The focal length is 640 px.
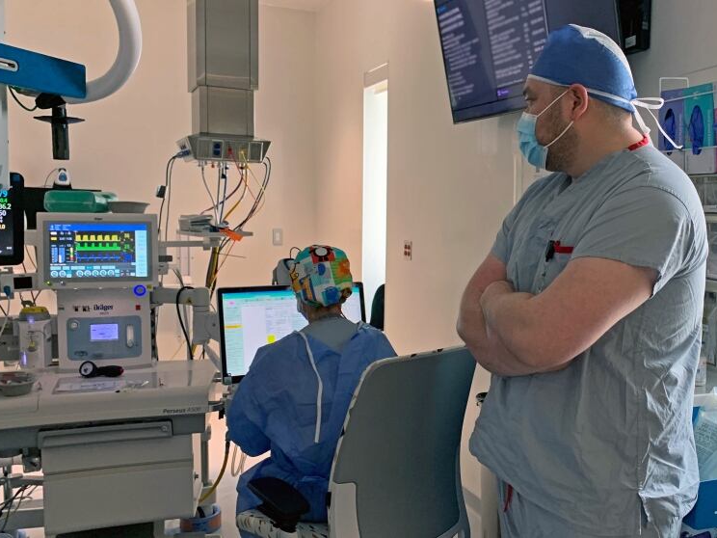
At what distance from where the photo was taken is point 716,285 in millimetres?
1598

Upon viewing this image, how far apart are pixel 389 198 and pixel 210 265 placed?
1.42 meters

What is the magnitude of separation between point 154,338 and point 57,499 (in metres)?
0.64

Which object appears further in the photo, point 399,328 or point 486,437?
point 399,328

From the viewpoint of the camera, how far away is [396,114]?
3.52m

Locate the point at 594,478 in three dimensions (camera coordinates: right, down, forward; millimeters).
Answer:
(420, 374, 1131)

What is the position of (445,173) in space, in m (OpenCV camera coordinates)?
(0.42, -0.46, 3.05)

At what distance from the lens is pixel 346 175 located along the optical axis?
14.2 ft

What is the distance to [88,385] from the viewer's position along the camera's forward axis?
2.05 metres

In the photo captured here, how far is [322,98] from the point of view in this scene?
185 inches

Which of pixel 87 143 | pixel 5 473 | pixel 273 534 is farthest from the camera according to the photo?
pixel 87 143

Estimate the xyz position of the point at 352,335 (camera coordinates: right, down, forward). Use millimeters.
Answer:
(-16, 171, 1644)

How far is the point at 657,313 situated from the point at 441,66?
2199 mm

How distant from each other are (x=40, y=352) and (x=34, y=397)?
1.06 ft

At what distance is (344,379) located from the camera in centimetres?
156

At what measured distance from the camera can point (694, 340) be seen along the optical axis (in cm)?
117

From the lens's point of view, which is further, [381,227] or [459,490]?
[381,227]

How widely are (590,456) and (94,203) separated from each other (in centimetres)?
192

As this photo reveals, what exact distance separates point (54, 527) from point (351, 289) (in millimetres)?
1224

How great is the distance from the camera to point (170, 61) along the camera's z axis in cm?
437

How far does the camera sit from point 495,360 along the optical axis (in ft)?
4.00

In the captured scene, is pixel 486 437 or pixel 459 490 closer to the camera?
pixel 486 437

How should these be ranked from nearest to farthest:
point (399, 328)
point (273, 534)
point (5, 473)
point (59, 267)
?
point (273, 534) → point (59, 267) → point (5, 473) → point (399, 328)
